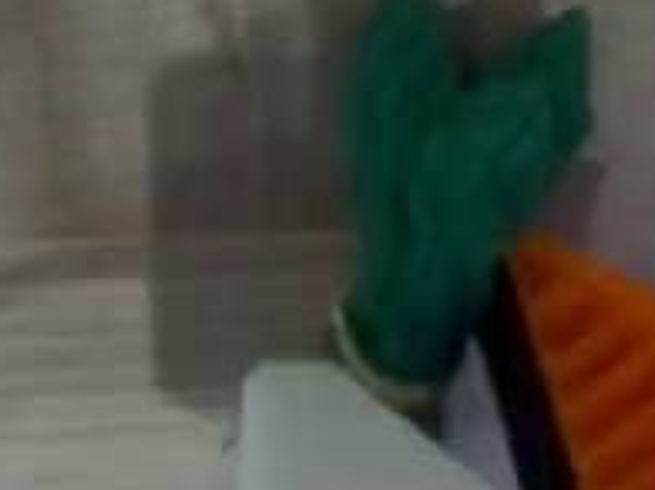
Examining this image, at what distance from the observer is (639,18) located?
0.184m

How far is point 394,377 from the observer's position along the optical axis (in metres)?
0.192

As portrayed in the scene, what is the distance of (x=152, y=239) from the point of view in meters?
0.192

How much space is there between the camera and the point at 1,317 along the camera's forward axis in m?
0.195

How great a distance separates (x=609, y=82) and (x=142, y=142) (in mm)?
70

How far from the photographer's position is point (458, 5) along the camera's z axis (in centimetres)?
17.9

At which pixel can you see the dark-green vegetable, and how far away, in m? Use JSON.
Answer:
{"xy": [448, 149], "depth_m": 0.187}

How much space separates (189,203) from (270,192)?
0.013 meters

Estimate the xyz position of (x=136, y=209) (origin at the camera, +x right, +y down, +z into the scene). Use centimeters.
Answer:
(-3.0, -0.5, 18.9)

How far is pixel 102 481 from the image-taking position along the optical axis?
21.5 cm

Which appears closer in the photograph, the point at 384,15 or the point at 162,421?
the point at 384,15

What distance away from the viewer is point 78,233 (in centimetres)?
19.0

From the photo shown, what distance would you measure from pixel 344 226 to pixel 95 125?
0.139ft

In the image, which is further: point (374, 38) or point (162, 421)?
point (162, 421)

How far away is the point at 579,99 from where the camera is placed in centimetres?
19.3

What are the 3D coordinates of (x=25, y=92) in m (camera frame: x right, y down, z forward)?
(-0.045, -0.023, 0.177)

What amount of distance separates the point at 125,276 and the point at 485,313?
0.057 metres
